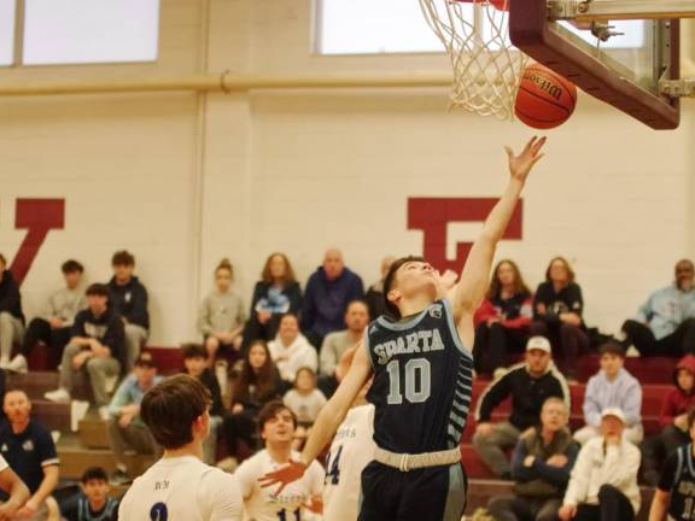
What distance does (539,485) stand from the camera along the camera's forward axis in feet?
34.8

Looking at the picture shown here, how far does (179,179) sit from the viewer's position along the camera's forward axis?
15.0m

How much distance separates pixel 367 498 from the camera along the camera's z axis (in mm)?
5149

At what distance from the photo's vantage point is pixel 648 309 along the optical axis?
13258 mm

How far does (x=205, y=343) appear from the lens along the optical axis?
13.7 metres

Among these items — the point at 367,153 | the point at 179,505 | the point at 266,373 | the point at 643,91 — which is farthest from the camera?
the point at 367,153

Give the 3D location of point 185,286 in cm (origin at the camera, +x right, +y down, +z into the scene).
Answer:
(-192, 31, 1480)

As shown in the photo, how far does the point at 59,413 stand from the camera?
13.3 metres

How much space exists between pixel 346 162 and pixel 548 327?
3.25 metres

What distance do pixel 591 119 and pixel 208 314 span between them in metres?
4.81

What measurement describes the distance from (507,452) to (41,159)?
23.5ft

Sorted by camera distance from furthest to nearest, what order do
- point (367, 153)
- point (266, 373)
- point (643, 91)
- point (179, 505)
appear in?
point (367, 153) > point (266, 373) > point (643, 91) > point (179, 505)

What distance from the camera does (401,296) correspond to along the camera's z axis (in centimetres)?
539

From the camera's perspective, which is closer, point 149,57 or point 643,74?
point 643,74

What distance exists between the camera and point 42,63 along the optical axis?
1560cm

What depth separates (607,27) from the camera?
5.62m

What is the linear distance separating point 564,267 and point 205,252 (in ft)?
14.0

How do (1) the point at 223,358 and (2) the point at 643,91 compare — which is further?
(1) the point at 223,358

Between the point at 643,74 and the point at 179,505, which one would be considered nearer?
the point at 179,505

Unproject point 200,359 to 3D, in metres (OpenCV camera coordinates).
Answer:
(-1.45, 0.99, 12.40)

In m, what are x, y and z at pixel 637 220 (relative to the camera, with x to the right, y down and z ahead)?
(3.19, -0.44, 13.80)

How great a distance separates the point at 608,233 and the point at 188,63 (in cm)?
535

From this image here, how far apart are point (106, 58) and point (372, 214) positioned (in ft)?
12.8
